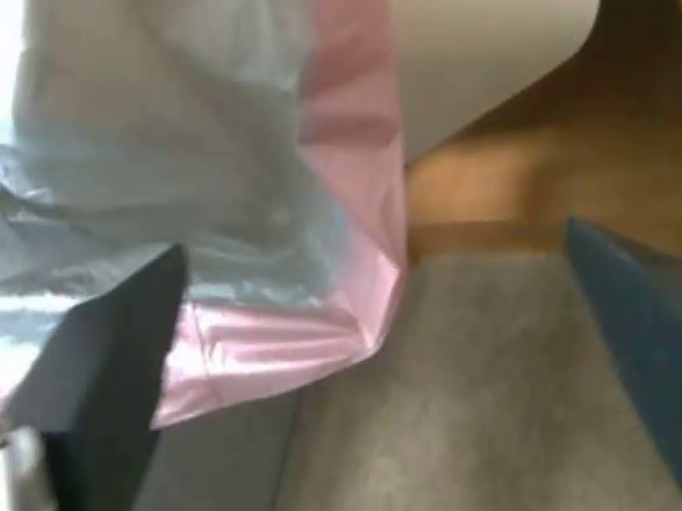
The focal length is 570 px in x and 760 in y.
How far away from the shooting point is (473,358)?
613mm

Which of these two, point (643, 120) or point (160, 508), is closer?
point (643, 120)

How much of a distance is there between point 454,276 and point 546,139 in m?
0.160

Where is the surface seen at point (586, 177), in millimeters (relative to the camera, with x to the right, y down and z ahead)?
(233, -56, 534)

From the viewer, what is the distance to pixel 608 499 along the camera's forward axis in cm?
48.0

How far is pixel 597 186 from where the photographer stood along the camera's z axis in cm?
52.1

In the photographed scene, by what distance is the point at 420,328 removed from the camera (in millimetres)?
678

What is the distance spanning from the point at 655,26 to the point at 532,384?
11.42 inches

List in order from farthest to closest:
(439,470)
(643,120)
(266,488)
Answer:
(266,488) > (439,470) > (643,120)

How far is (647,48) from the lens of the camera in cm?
54.0

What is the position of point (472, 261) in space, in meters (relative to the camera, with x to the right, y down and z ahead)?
(0.153, 0.004, 0.662)

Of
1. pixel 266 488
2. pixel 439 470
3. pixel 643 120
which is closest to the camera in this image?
pixel 643 120

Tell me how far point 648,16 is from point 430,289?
12.55 inches

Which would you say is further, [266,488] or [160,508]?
[266,488]

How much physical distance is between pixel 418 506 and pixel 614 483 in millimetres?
190

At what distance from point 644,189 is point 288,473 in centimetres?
46.6

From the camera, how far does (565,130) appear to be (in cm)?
56.9

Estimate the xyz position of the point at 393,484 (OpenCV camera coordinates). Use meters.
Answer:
(0.056, 0.184, 0.622)

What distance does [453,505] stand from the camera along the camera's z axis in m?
0.567

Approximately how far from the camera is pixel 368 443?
666mm

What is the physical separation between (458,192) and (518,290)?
4.13 inches

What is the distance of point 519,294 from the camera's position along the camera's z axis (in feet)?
1.977

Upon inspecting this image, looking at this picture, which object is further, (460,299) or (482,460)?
(460,299)
